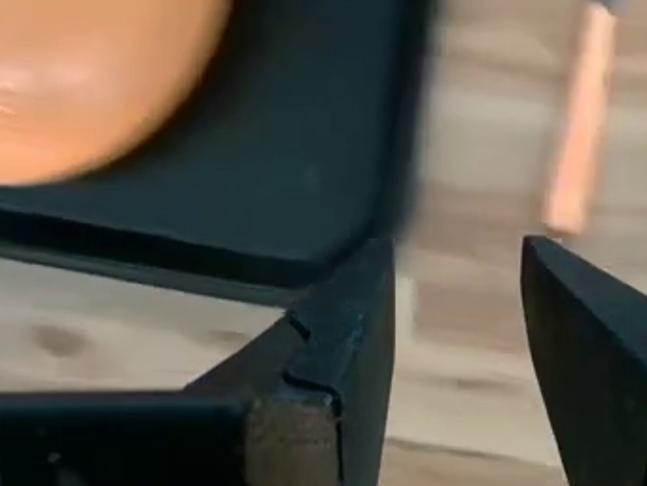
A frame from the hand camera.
L/R offset from the gripper to the black tray @ column 263, row 186 (centimeters) = left by 9
sensor-to-black tray @ column 263, row 186 distance (centimeters) = 33
